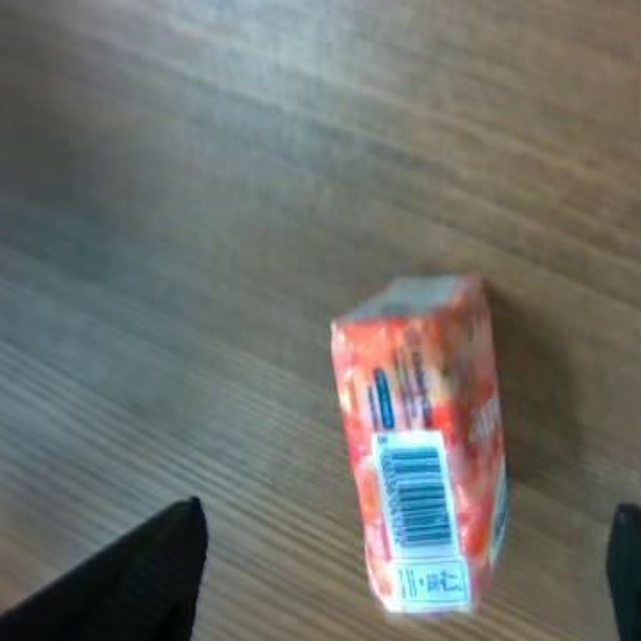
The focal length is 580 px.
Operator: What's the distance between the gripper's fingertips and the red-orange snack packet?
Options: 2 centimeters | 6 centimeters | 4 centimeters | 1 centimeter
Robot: 4 centimeters
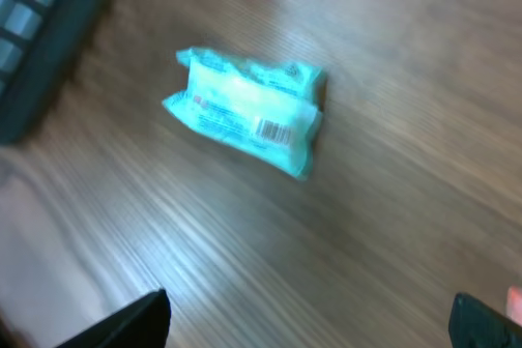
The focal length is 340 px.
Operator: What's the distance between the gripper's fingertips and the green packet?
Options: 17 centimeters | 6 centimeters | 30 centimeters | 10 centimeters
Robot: 17 centimeters
